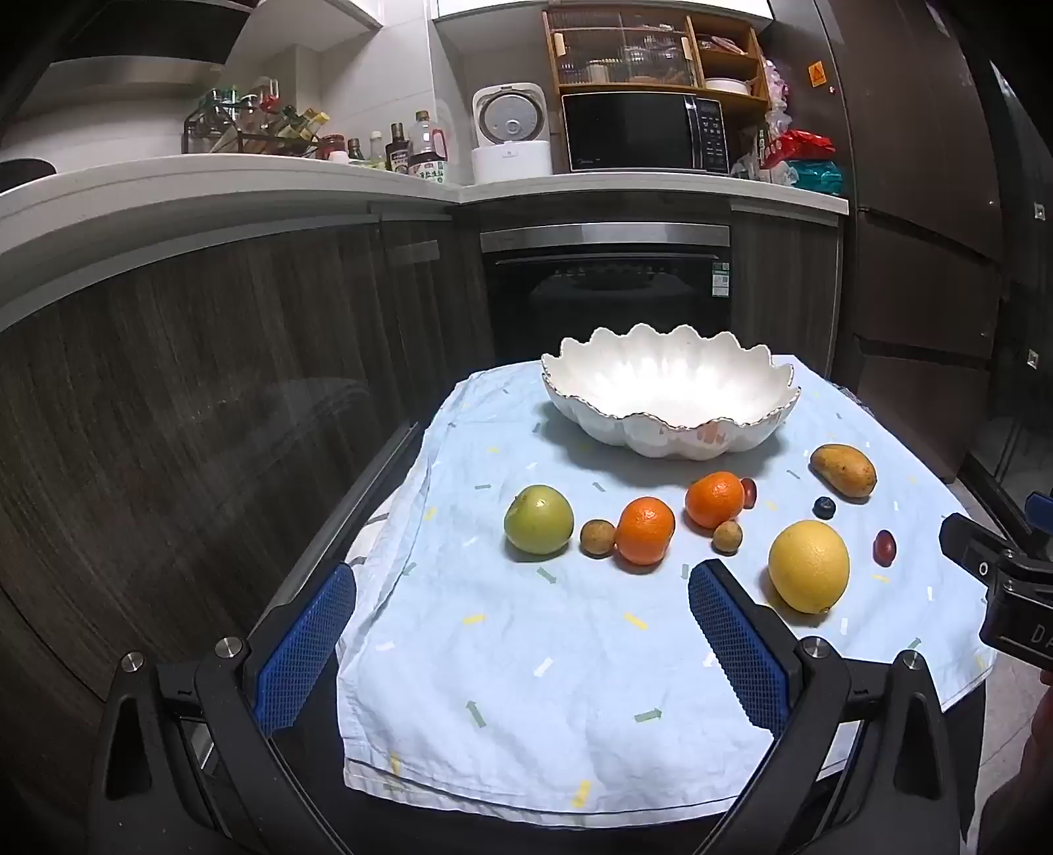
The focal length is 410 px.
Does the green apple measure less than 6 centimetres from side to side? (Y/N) Y
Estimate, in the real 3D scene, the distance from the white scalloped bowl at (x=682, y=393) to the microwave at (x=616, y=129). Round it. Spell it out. eighty-three centimetres
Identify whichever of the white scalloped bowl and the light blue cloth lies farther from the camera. the white scalloped bowl
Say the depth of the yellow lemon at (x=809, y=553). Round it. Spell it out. nineteen centimetres
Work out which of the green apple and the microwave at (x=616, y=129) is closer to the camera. the green apple
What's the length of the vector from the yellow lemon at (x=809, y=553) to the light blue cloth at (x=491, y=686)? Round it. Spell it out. twenty centimetres
